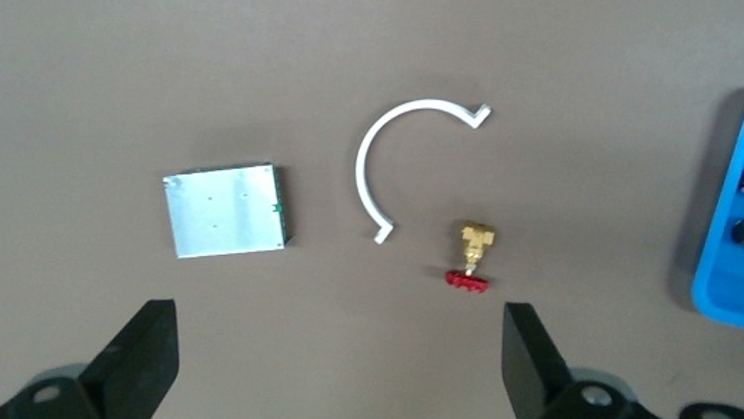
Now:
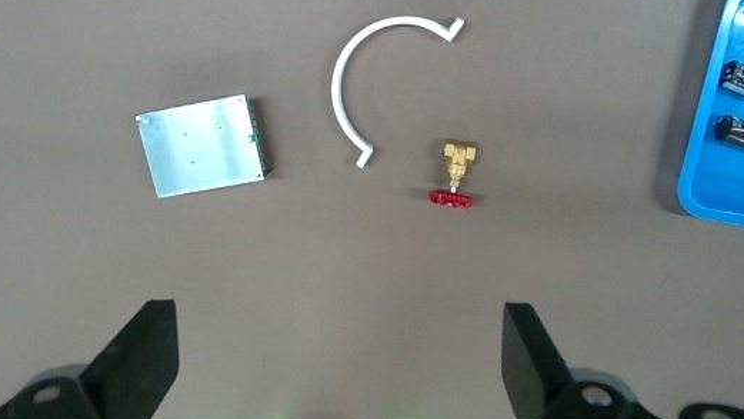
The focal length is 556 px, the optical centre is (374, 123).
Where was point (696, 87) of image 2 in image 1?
[714, 189]
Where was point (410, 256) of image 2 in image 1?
[421, 334]
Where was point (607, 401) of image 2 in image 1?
on the gripper
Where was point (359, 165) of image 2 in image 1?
[377, 240]
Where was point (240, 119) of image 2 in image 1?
[265, 188]
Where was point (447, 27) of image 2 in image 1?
[474, 114]
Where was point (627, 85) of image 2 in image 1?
[646, 181]
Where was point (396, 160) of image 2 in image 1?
[414, 238]
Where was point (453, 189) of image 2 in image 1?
[469, 271]
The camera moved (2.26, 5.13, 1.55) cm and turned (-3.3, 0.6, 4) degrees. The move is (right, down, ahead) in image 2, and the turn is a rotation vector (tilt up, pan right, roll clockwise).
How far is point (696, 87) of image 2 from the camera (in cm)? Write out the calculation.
Match in image 1: (714, 189)
Lens distortion: small
Corrected for the turn = (714, 189) rotated by (3.3, -0.6, -4) degrees = (707, 133)
Disparity in y = 133 - 87 = 46 px
Pixels from centre = 133 - 123 = 10 px
Depth = (focal length * move down - pixels from centre * move ahead) / disparity = (556 * 5.13 - 10 * 1.55) / 46 = (2852.28 - 15.5) / 46 = 2836.78 / 46 = 61.7 cm
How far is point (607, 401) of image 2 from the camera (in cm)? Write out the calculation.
Match in image 1: it moves with the camera, so can't triangulate
Depth ~ 10.2 cm
